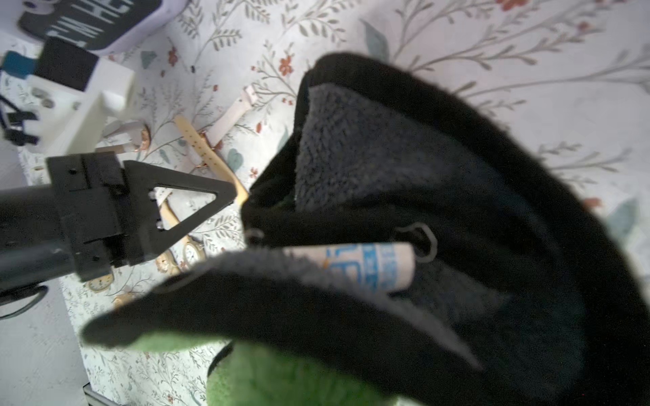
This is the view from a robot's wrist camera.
please estimate depth for the surface at (443,46)
Write numbers in words. -> one hundred twenty-nine millimetres
closest to cam between the surface at (74,128) and the surface at (530,19)? -> the surface at (530,19)
I want the one farther from the camera, the surface at (103,249) or the surface at (583,117). -> the surface at (103,249)
What's the depth to the surface at (213,80)? Write numbers in words. -> two hundred twelve millimetres
